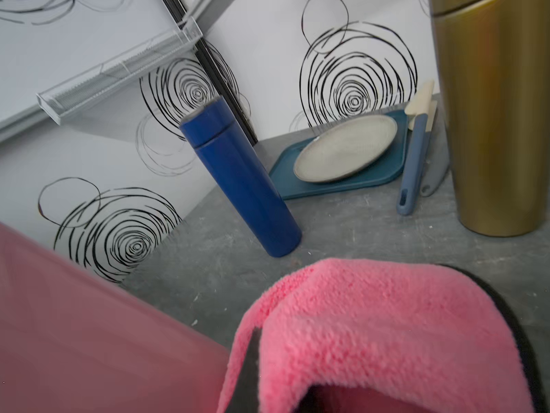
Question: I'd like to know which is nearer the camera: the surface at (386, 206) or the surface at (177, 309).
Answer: The nearer one is the surface at (386, 206).

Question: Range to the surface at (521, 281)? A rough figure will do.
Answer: Its depth is about 19 cm.

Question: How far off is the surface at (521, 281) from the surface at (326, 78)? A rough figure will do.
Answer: It's about 59 cm.

